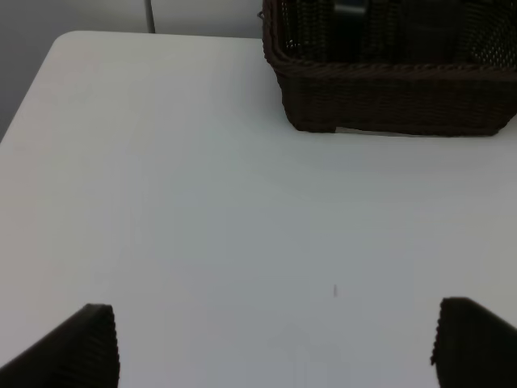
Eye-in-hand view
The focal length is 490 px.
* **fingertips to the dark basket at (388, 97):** 40.2 centimeters
